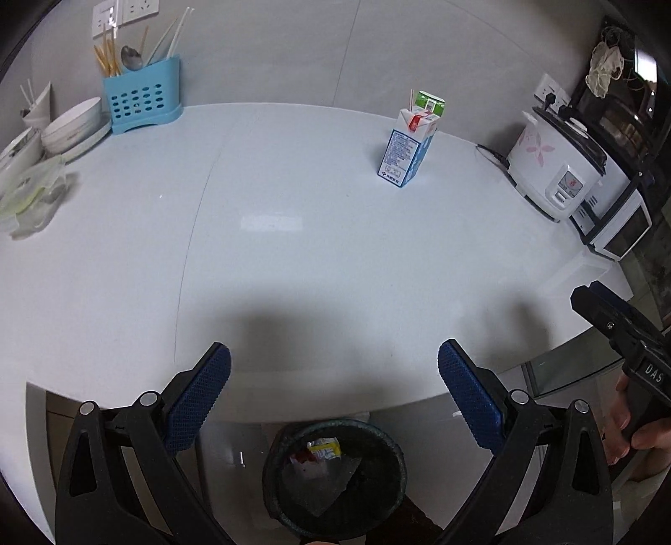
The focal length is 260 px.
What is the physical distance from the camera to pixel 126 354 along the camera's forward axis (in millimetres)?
155

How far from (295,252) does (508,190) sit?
0.51m

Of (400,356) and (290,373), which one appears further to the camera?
(400,356)

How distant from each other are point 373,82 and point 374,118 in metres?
0.09

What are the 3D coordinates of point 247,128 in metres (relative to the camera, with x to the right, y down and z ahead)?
(-0.141, -0.245, 0.362)

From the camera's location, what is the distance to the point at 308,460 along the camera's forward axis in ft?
1.85

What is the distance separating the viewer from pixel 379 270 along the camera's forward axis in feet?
0.82

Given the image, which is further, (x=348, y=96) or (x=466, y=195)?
(x=348, y=96)

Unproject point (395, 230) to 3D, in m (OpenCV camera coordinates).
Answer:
(0.072, -0.052, 0.288)

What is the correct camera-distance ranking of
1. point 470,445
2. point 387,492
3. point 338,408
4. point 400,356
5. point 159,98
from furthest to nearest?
1. point 470,445
2. point 387,492
3. point 159,98
4. point 400,356
5. point 338,408

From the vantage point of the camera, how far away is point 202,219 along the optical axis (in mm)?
243

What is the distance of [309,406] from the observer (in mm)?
171

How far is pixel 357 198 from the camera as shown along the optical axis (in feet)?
1.00

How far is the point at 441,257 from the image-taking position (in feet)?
0.92

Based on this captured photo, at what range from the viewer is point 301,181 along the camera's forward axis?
0.994ft

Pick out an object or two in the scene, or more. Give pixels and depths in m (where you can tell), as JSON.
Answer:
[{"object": "dark mesh wastebasket", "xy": [334, 478]}, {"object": "yellow wrapper", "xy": [324, 451], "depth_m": 0.562}, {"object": "white counter", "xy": [336, 260], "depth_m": 0.247}]

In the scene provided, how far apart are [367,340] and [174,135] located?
0.43 meters

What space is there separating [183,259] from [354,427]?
442 millimetres
